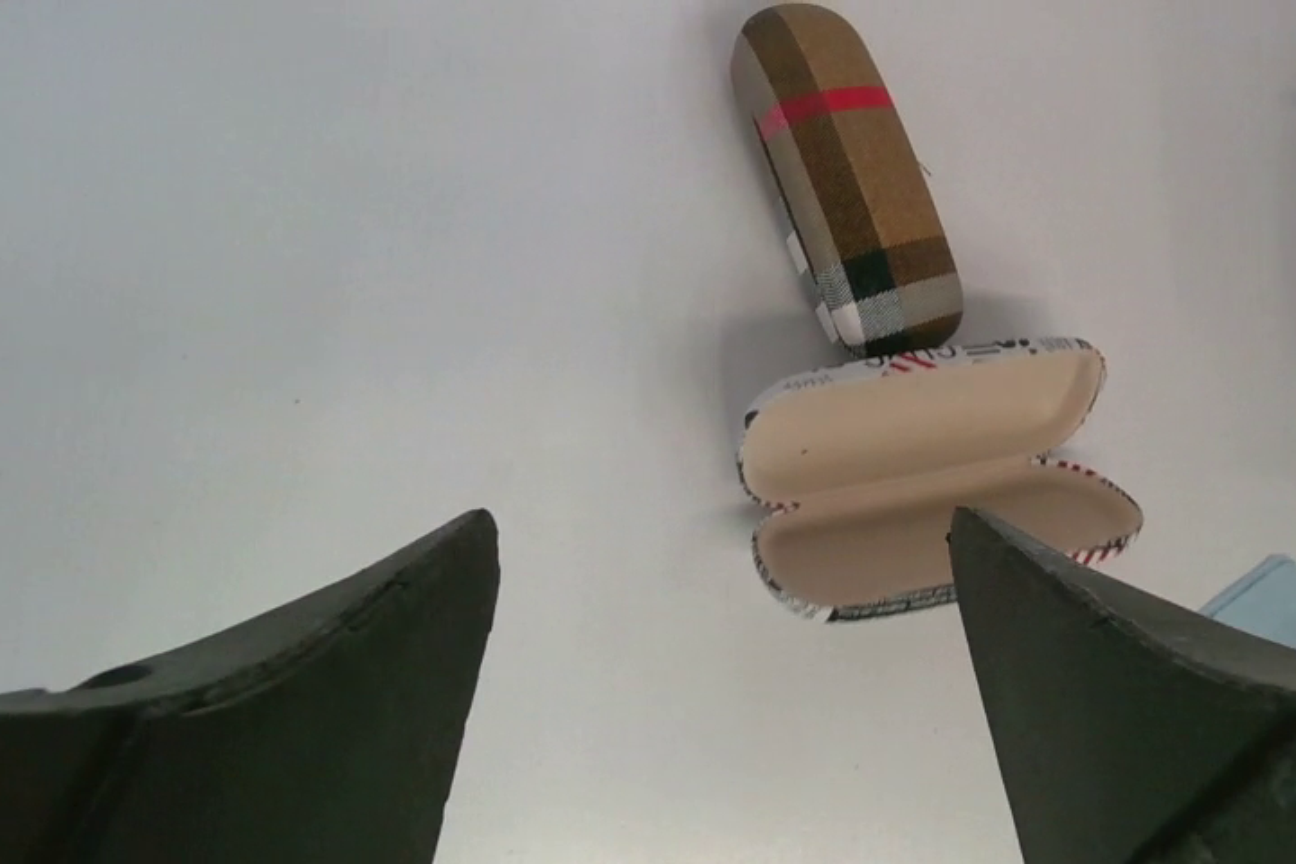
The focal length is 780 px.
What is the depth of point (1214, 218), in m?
0.400
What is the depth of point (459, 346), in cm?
29.8
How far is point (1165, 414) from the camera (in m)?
0.373
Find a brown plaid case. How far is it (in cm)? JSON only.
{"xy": [870, 242], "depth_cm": 30.6}
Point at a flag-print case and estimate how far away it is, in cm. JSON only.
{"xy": [906, 436], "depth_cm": 32.0}
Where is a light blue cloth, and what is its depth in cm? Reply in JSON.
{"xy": [1271, 603], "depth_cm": 37.1}
